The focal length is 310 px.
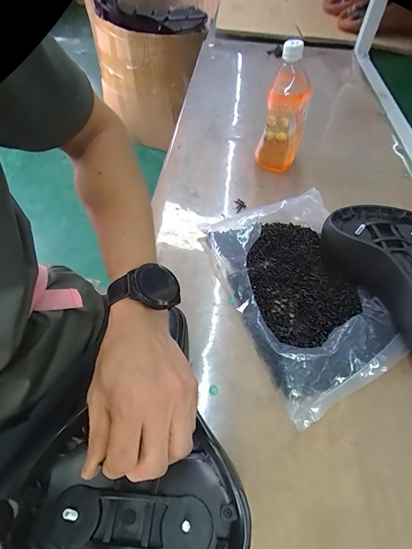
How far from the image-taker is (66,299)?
1.463ft

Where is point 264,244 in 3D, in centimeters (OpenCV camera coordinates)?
(9.1, -4.6, 48.2)

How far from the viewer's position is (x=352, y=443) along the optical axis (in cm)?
32.8

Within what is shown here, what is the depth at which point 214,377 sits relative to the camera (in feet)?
1.234

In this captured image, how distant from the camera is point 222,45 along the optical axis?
89.6cm

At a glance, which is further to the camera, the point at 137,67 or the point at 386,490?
the point at 137,67

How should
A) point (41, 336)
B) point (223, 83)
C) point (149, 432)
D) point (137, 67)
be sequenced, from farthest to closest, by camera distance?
point (137, 67) → point (223, 83) → point (41, 336) → point (149, 432)

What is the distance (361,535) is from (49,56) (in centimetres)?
50.8

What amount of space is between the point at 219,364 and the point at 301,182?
1.232 ft

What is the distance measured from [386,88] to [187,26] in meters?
0.922

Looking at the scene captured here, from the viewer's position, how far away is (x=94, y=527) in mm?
244

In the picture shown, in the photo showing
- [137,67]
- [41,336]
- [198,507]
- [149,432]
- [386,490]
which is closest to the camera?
[149,432]

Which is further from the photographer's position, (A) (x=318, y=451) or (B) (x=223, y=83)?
(B) (x=223, y=83)

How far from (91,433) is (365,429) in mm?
283

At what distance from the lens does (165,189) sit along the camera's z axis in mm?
550

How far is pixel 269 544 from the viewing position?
10.84 inches

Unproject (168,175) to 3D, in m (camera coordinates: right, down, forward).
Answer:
(-0.071, -0.185, 0.580)

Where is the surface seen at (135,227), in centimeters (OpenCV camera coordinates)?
(-7.3, -4.9, 32.1)

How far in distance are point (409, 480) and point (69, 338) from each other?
0.436 metres

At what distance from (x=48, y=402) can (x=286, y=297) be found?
13.90 inches

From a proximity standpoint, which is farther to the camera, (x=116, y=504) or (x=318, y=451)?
(x=318, y=451)

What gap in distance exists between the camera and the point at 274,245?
0.481m

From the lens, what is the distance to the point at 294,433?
32.8 centimetres
